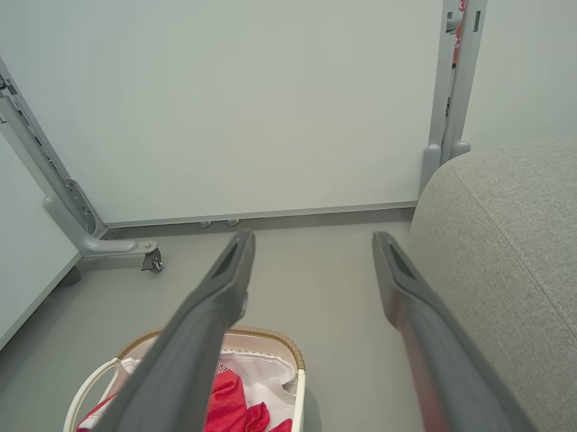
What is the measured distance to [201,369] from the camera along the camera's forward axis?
0.07m

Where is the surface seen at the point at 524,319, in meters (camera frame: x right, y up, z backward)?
(0.199, -0.088, -0.234)

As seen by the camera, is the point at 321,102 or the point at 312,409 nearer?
the point at 312,409

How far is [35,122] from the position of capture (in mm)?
734

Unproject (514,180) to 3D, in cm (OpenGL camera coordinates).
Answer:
(26.8, 4.2, -33.0)

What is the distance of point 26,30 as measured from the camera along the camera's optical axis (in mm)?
613

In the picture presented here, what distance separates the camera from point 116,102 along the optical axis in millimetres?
695

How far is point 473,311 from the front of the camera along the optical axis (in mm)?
290

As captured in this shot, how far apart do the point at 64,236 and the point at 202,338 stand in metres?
0.89

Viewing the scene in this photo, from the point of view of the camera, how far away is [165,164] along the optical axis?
77.9cm

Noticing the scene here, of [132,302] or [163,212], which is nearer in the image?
[132,302]

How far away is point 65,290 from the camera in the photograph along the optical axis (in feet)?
2.69

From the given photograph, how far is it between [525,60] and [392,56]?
272 mm

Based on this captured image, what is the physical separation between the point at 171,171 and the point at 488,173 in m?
0.71

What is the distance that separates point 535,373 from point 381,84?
0.57 m

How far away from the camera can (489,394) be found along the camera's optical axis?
0.05 meters

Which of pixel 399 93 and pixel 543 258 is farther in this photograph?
pixel 399 93

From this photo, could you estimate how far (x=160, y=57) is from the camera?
628 millimetres

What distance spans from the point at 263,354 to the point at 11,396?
0.56 m

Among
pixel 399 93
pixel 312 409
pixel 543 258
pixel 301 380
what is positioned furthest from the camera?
pixel 399 93

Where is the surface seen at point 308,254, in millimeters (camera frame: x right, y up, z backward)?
(53, -101, -779)

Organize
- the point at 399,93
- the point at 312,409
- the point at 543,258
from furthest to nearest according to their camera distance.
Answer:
the point at 399,93, the point at 312,409, the point at 543,258

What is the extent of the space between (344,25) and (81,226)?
0.87 m
